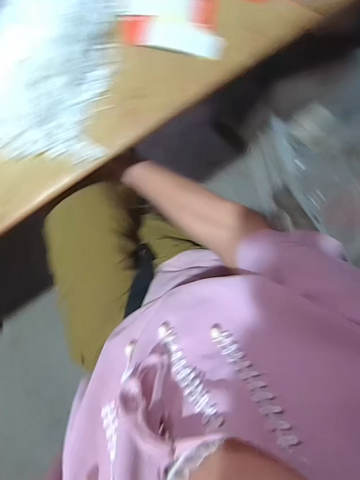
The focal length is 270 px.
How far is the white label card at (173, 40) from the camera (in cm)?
34.5
